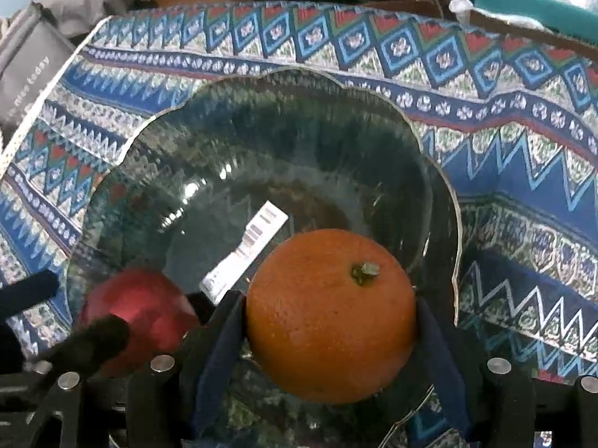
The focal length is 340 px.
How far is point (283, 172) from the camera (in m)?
0.213
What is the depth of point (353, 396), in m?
0.098
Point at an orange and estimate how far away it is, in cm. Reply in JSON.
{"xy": [331, 313], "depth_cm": 9.4}
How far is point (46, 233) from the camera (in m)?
0.262
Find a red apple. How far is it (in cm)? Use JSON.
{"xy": [158, 313], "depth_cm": 15.2}
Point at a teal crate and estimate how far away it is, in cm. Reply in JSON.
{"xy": [574, 22], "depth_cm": 24.8}
